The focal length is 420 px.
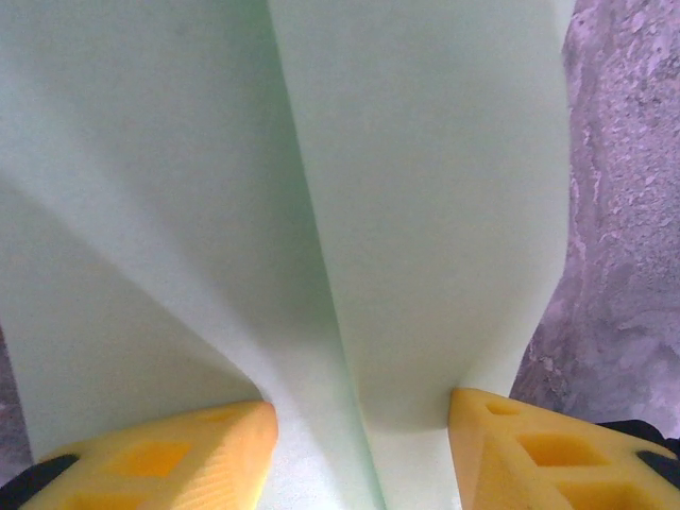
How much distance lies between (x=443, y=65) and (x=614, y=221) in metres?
0.08

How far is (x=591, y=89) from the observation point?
9.3 cm

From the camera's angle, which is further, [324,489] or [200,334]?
[324,489]

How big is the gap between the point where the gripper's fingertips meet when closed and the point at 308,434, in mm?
12

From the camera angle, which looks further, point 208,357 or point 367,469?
point 367,469

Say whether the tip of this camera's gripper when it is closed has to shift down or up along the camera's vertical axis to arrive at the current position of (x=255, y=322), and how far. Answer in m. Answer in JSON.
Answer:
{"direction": "up", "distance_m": 0.022}

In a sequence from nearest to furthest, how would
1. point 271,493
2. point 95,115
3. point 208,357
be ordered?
1. point 95,115
2. point 208,357
3. point 271,493

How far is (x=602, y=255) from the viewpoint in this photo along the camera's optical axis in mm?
123

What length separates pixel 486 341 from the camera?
104 millimetres

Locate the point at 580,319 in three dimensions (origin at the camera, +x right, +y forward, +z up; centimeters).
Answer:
(7.5, 13.2, -2.0)

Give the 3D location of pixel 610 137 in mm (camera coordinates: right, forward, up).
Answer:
(66, 103, 29)

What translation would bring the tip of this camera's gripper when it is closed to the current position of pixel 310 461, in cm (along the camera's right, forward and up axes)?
(-1.0, 0.7, -1.4)

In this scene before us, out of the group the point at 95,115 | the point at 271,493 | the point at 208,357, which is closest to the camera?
the point at 95,115

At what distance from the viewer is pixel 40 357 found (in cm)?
6.5

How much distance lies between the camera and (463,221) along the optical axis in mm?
88

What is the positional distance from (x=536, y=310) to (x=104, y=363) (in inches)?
4.11

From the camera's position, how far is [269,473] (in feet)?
0.32

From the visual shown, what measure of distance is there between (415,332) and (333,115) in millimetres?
50

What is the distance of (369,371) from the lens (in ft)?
0.31

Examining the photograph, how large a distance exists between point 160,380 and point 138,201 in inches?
1.32

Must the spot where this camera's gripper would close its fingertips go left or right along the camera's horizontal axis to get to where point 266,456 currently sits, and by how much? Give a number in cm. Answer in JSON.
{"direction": "left", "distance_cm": 1.9}

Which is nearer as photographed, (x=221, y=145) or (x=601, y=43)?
(x=221, y=145)

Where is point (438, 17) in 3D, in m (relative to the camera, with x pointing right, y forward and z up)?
(0.016, 0.070, 0.040)

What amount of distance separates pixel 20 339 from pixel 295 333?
4.5 cm

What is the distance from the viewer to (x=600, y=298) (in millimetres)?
132

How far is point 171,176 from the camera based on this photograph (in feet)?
0.21

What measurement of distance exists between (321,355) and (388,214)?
33 mm
